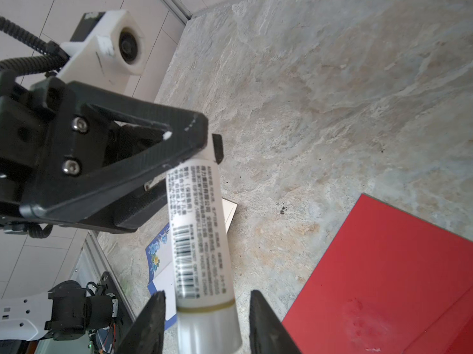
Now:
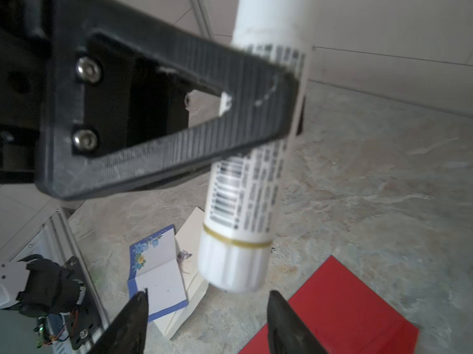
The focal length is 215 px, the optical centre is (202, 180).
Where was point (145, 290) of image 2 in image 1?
[162, 291]
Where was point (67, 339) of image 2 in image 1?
[112, 351]
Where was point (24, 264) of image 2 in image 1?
[47, 294]
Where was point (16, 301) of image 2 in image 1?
[46, 331]
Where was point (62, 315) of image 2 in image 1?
[105, 329]
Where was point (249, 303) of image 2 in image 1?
[268, 282]
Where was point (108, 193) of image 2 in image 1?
moved
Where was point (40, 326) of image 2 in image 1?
[90, 343]
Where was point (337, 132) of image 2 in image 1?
[338, 23]
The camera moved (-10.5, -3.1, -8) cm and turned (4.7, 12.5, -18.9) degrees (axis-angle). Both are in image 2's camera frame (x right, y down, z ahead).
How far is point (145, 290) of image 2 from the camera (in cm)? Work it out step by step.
Same point in image 1: (162, 291)
Lens distortion: small, but non-square pixels can throw off triangulation
Depth by eye ~ 44.0 cm
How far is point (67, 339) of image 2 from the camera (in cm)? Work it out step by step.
Same point in image 1: (112, 351)
Lens distortion: small, but non-square pixels can throw off triangulation
Depth by eye ~ 46.0 cm
